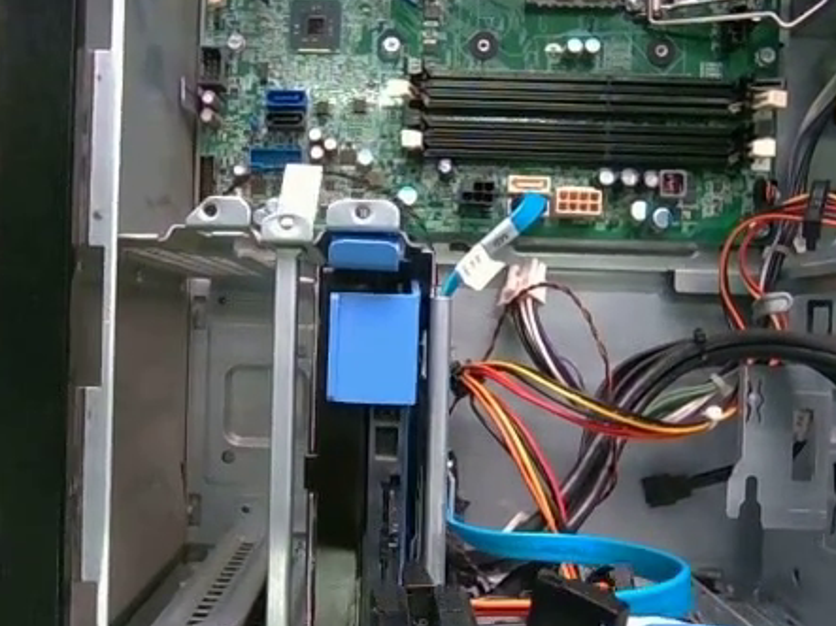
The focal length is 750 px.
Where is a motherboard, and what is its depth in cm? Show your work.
Pixel: (438, 38)
Endpoints: (202, 58), (778, 58)
Size in the image = 778 - 202 = 576 px
True size ≈ 24.7 cm
Depth = focal length × true size / size in the image = 750 × 24.7 / 576 = 32.2 cm
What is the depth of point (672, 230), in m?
0.32
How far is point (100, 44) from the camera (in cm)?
17.0
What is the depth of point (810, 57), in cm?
32.8
